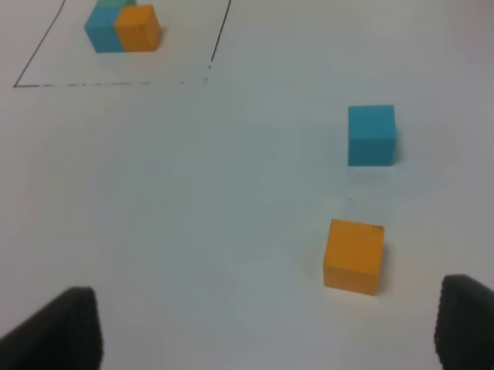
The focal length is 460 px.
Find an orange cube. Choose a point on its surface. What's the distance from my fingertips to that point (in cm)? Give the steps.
Where the fingertips would meet: pixel (263, 307), depth ≈ 12.0 cm
Orange cube: pixel (353, 257), depth ≈ 34.6 cm
Ahead = object depth − fingertip depth = 34.6 − 12.0 = 22.6 cm
Right of the fingertips ≈ 7.6 cm
Down from the fingertips ≈ 2.1 cm
Distance = √(ahead² + right² + down²) = √(22.6² + 7.6² + 2.1²) = 23.9 cm
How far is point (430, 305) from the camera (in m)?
0.351
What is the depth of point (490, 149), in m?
0.431
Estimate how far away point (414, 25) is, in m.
0.559
